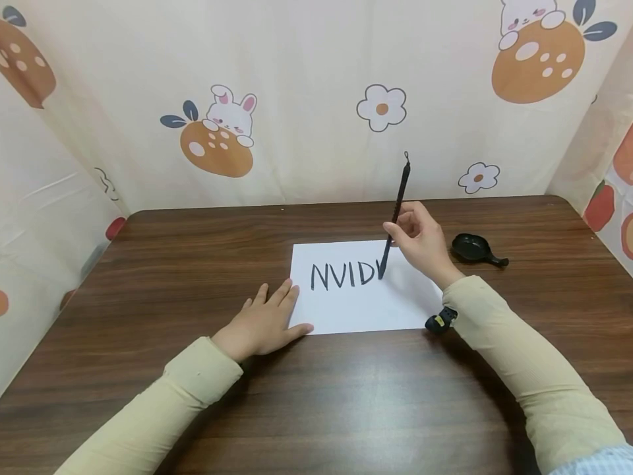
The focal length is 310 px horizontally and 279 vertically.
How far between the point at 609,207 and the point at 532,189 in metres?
0.159

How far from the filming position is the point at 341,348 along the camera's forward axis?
0.465 meters

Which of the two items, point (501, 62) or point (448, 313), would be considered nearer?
point (448, 313)

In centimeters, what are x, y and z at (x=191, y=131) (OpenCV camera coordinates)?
(-22.4, -21.2, 58.8)

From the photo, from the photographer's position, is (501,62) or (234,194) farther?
(234,194)

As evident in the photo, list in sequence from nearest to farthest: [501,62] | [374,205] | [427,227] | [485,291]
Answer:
[485,291], [427,227], [501,62], [374,205]

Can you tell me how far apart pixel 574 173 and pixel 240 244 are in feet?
2.346

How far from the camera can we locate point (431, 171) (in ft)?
2.055

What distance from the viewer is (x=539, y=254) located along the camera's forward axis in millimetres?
545

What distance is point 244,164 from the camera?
62.1 cm

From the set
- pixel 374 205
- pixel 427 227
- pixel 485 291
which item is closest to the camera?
pixel 485 291

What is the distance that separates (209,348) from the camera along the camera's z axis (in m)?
0.378

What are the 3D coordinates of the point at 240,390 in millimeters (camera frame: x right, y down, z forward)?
(-103, 234, 440)

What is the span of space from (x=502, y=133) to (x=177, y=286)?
2.247ft

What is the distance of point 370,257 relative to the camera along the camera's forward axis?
1.911 ft

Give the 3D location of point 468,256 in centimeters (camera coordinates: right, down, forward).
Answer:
(28.2, 3.9, 53.9)

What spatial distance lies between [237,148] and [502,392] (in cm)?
61.1

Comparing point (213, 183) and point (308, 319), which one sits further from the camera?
point (213, 183)

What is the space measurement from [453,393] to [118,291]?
0.571m

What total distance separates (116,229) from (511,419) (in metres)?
0.806

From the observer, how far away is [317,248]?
616 millimetres

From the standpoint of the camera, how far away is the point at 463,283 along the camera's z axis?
38.3 centimetres

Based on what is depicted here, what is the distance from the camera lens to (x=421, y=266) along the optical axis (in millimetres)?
420
